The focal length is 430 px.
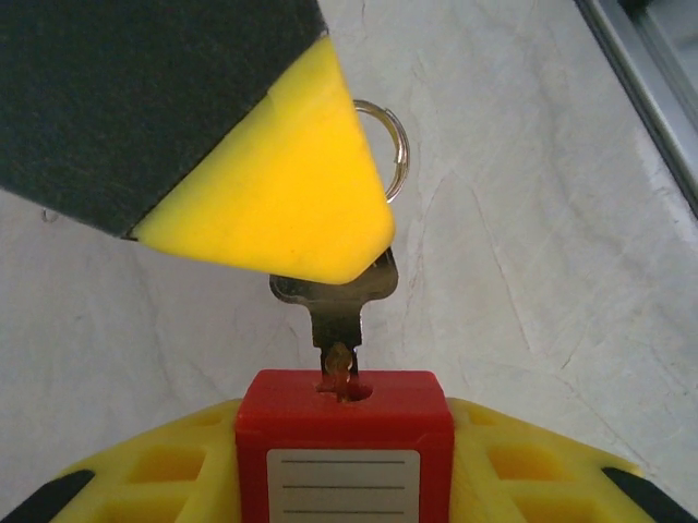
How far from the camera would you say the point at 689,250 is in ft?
0.670

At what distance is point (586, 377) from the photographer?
0.214 m

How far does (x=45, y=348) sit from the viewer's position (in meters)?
0.425

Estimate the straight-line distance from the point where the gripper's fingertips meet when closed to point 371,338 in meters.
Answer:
0.179

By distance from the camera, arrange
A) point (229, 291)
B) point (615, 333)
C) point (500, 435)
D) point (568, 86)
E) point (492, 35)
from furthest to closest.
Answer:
point (229, 291) > point (492, 35) > point (568, 86) > point (615, 333) > point (500, 435)

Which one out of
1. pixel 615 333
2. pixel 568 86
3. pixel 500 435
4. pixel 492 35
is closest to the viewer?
pixel 500 435

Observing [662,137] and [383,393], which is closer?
[383,393]

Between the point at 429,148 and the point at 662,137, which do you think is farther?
the point at 429,148

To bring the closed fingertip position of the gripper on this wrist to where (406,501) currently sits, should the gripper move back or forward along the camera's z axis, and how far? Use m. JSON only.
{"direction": "back", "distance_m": 0.019}

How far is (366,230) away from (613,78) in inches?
9.35

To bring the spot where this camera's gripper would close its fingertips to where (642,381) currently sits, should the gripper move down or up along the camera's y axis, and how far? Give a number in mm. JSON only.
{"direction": "down", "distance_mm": 22}

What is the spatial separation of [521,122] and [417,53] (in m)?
0.090

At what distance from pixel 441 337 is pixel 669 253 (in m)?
0.121

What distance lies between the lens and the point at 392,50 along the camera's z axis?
0.985ft

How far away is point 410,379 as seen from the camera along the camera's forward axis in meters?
0.085

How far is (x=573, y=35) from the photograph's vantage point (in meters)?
0.246

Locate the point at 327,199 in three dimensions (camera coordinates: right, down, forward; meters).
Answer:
(-0.002, -0.009, 0.061)

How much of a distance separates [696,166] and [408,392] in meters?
0.218

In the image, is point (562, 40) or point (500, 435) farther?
point (562, 40)

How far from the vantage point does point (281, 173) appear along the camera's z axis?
5.4 cm

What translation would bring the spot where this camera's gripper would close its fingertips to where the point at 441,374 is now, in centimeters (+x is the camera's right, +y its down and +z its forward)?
(5.6, 2.9, 15.4)

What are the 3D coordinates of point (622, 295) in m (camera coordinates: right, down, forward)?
(0.140, 0.017, 0.213)

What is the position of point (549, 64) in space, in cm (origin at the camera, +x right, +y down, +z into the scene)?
(12.1, -11.7, 24.9)

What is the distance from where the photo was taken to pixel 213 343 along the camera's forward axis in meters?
0.327

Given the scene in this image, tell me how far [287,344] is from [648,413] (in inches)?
8.18

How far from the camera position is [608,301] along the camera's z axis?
0.708 feet

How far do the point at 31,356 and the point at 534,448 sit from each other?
0.508 meters
